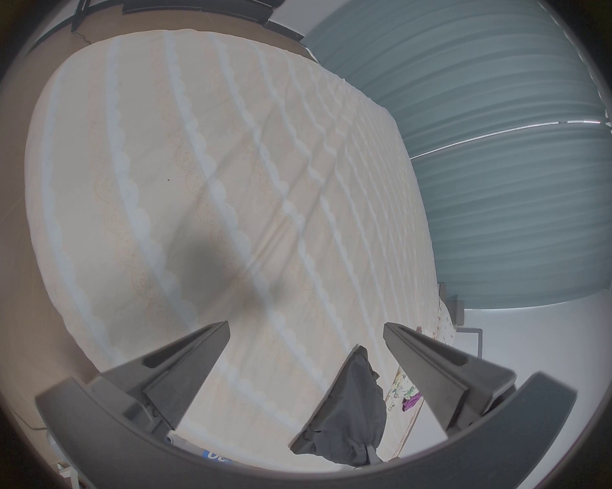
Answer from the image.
From the camera, pixel (343, 394) is more distant than pixel (224, 170) by 54 millimeters.
Between pixel (267, 383) and pixel (364, 181), the nearer to the camera turns out to be pixel (267, 383).
Pixel (366, 190) lies at roughly 367 millimeters from the camera.
The straight-line distance between pixel (330, 397) and pixel (267, 383) is 127 millimeters.
Pixel (330, 397) has a depth from the camera of 208 millimeters.
Looking through the camera, pixel (212, 119) is about 144 millimeters away.
